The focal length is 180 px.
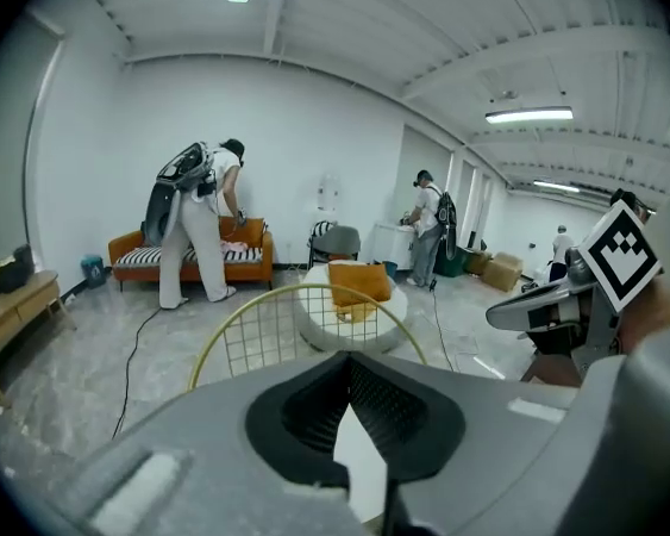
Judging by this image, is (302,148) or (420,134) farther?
(420,134)

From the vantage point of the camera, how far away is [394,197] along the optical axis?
112.33 inches

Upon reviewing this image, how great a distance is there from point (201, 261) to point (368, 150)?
2564 millimetres

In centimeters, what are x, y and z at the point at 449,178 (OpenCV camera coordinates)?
(246.9, -195.6, 321.7)

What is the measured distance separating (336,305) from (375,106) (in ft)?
9.536

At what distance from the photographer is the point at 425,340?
4.638 feet

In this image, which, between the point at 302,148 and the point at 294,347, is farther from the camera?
the point at 302,148

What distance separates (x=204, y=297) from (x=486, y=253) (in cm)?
514.5

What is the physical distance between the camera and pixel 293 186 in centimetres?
220.9

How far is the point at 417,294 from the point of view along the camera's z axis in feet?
7.483

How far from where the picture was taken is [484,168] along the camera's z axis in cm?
342.3

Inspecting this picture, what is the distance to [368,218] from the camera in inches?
109.23

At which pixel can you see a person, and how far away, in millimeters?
(193, 219), 1139 millimeters

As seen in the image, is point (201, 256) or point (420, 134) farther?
point (420, 134)

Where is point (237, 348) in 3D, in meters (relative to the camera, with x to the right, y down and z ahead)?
(-0.672, 0.552, 1.106)

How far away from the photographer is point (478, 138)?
8.252 feet

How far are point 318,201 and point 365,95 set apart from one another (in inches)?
72.03

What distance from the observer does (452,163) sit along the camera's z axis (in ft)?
10.197

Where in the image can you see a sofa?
(130, 248)
